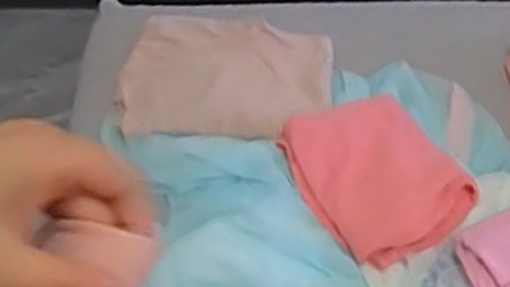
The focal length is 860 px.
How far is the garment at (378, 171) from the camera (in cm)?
97.0
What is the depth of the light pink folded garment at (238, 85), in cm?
106.8
